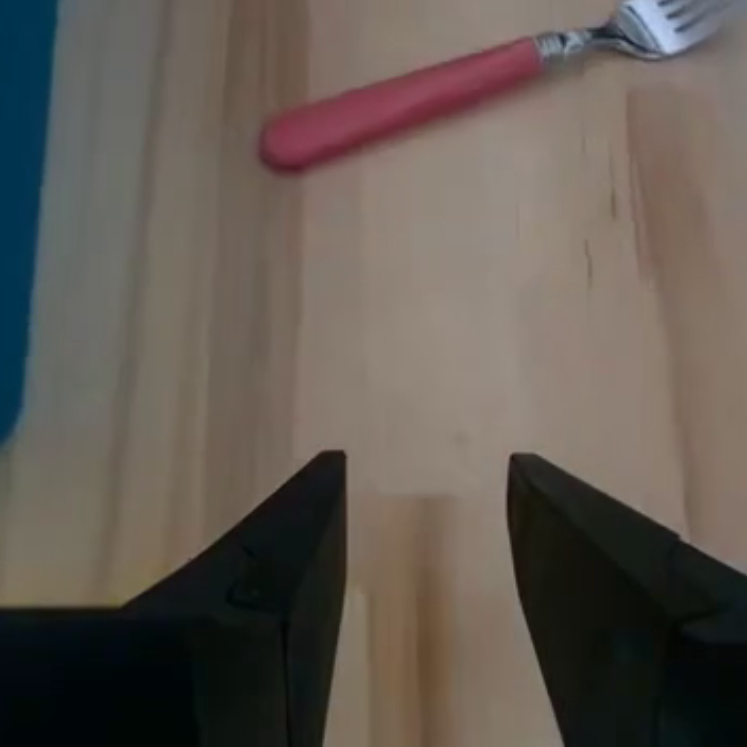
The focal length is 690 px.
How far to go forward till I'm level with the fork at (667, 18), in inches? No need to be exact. 7in
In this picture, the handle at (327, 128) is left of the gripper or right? left
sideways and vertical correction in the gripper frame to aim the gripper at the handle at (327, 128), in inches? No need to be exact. left: 1in, up: 2in
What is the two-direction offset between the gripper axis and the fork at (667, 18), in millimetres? right: 91mm, up: 91mm
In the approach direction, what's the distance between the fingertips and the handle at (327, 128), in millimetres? 139mm
